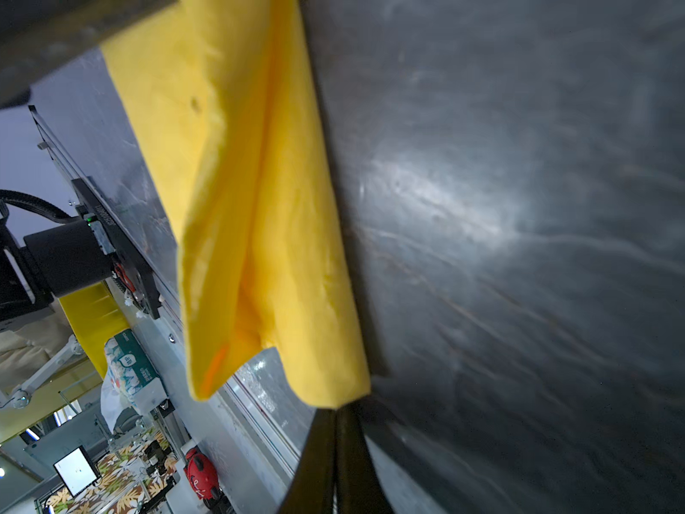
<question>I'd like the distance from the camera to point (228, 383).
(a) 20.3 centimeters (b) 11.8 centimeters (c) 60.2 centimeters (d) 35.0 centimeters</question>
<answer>(a)</answer>
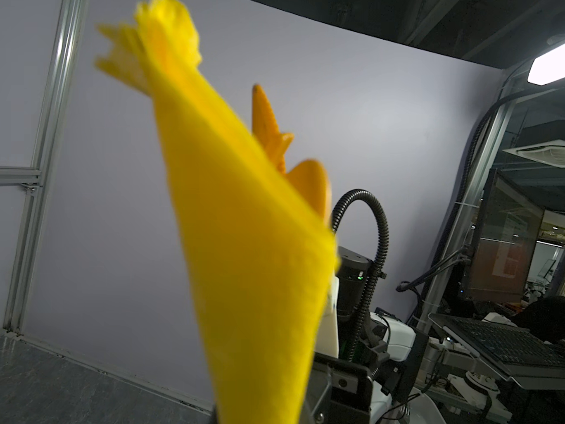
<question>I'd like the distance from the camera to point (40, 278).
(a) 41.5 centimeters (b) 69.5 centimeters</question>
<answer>(b)</answer>
